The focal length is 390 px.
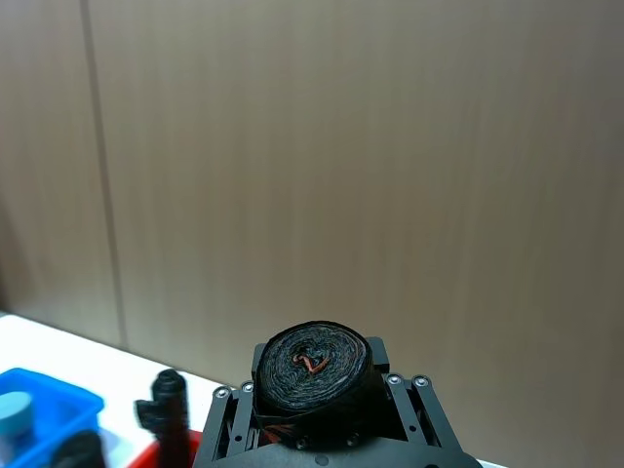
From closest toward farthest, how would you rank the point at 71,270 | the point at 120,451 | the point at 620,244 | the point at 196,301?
the point at 620,244
the point at 120,451
the point at 196,301
the point at 71,270

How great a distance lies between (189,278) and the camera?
609mm

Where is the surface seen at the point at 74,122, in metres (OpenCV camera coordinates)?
(-0.387, -0.185, 0.625)

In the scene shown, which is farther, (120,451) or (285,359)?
(120,451)

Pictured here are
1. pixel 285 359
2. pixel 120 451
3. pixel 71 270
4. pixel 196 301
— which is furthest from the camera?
pixel 71 270

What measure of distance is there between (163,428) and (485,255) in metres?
0.382

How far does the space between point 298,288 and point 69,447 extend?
0.305 metres

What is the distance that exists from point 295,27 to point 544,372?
1.591 ft

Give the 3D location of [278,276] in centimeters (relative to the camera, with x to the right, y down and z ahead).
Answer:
(-4.5, 5.9, 54.0)

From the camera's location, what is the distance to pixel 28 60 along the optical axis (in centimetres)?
62.9

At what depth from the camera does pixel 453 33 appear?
38.3 centimetres

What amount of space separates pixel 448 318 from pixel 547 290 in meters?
0.109

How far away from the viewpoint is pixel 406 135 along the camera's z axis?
42.6 centimetres

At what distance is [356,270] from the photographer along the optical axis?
1.607 ft

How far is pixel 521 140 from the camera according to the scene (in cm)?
38.2

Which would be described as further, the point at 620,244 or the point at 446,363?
the point at 446,363

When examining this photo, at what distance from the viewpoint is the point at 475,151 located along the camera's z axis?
1.316ft

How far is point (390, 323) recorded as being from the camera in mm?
489

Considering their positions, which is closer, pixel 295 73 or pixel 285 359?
pixel 285 359

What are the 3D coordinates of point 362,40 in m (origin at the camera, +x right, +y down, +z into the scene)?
(0.057, -0.214, 0.420)

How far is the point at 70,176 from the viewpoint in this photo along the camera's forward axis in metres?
0.660

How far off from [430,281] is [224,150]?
31.9cm

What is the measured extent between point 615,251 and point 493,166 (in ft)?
0.461
